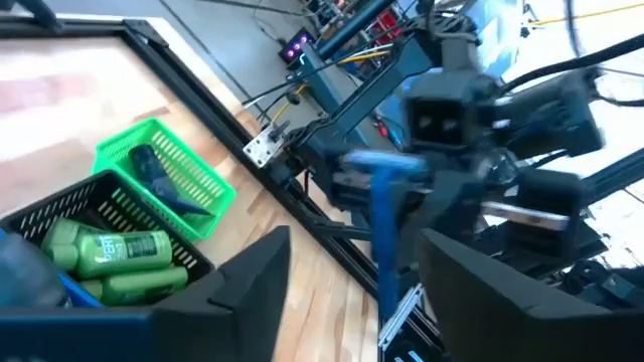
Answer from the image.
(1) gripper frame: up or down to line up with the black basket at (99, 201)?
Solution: down
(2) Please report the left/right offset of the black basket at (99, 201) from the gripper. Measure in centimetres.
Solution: left: 25cm
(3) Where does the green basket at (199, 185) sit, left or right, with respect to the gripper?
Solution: left
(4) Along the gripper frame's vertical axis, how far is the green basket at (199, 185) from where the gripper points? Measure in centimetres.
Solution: down: 10cm
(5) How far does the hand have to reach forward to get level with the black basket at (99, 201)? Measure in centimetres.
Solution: 22cm
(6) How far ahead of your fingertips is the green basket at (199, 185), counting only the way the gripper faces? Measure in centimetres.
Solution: 34cm
